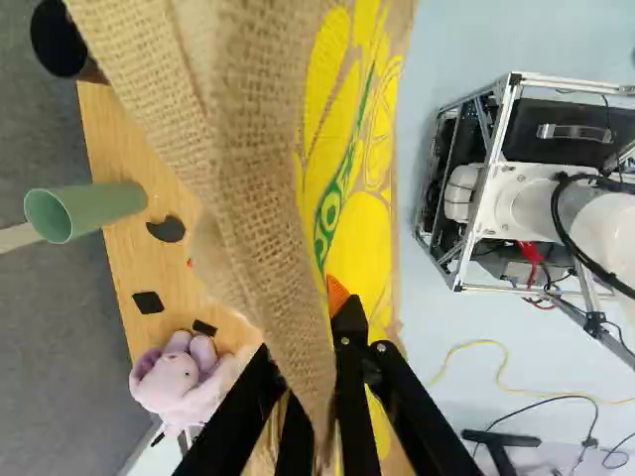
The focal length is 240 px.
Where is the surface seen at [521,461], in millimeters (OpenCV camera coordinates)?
(1550, 1711, 1794)

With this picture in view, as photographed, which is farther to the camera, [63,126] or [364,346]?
[63,126]

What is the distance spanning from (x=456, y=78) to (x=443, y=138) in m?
0.251

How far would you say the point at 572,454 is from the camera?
1713 mm

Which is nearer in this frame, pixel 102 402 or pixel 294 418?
pixel 294 418

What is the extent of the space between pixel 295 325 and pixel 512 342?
1786 mm

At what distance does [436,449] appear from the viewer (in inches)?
3.18

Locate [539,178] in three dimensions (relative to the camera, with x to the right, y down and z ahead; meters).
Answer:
(0.499, -0.161, 0.546)

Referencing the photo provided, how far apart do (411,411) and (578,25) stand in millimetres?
1497

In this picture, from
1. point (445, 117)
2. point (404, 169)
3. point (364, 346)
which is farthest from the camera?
point (404, 169)

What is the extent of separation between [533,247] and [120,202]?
3.380 feet

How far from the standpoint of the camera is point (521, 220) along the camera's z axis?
21.91 inches

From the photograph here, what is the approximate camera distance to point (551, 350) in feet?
4.491

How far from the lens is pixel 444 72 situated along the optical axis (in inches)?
36.99

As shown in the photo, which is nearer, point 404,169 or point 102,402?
point 102,402

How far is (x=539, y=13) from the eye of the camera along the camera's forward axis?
835 millimetres

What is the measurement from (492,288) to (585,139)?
420 millimetres

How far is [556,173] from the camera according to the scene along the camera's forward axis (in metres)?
0.539

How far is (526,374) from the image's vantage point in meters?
1.450

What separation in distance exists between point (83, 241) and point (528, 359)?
6.934 ft

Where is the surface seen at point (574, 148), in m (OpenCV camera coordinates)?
(0.609, -0.241, 0.561)

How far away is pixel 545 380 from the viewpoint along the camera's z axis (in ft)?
4.772

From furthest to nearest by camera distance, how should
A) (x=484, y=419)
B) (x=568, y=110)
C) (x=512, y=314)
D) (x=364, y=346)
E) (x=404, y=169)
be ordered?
(x=484, y=419) → (x=512, y=314) → (x=404, y=169) → (x=568, y=110) → (x=364, y=346)
